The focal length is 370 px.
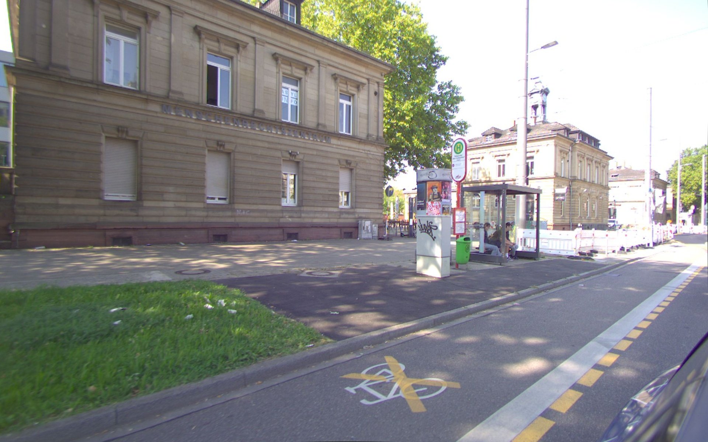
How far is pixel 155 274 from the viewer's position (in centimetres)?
790

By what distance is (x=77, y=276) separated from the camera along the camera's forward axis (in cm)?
744

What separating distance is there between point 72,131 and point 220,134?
4.87 meters

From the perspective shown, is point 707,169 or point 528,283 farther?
point 707,169

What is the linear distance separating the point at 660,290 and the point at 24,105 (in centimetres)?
1758

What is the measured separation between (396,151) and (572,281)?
2905 centimetres

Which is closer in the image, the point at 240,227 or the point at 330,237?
the point at 240,227

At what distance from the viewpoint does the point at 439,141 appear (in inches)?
1119

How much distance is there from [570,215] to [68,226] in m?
45.9

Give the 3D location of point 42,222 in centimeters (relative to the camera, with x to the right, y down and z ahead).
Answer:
(-951, 17, 1136)

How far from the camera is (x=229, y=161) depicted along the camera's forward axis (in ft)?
50.9

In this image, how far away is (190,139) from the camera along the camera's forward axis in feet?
46.6

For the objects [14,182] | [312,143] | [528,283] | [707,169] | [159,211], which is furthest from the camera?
[707,169]

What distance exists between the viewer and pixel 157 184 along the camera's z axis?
1349 cm

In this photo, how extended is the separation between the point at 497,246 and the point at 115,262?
36.8ft

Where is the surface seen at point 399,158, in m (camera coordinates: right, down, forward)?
(4.62, -5.19, 33.58)

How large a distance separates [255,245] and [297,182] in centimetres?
481

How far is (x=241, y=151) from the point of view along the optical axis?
1561cm

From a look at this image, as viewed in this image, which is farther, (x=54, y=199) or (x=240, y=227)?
(x=240, y=227)

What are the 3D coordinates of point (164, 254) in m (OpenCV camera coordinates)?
(-5.51, 1.07, 10.90)

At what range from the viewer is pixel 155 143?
13.4 metres

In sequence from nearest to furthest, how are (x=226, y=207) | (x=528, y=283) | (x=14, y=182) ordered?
(x=528, y=283), (x=14, y=182), (x=226, y=207)

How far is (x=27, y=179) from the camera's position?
11147 mm
